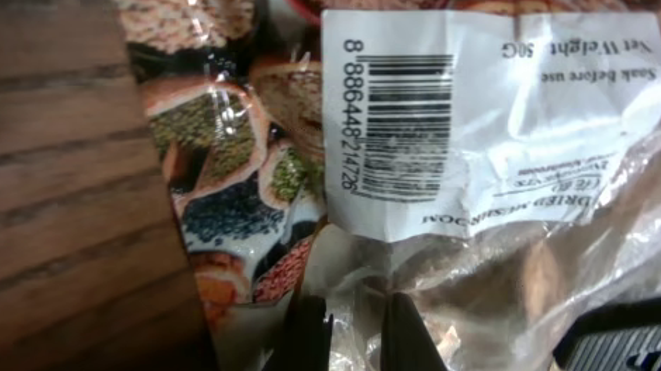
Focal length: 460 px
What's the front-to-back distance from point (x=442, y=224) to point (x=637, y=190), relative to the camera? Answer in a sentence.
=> Relative to point (x=442, y=224), point (x=637, y=190) is further back by 2.3 centimetres.
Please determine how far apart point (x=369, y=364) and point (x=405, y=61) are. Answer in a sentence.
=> The direct distance between point (x=369, y=364) and point (x=405, y=61) works out to 6.8 centimetres.
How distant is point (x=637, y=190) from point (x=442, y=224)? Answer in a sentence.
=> Taking depth into account, point (x=442, y=224) and point (x=637, y=190) are 5.6 centimetres apart.
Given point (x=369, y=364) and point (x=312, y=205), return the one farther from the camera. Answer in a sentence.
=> Of point (x=369, y=364) and point (x=312, y=205), the more remote from the camera is point (x=369, y=364).
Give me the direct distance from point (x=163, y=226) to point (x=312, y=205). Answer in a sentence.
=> Point (x=312, y=205) lies at a distance from point (x=163, y=226) of about 2.6 centimetres.
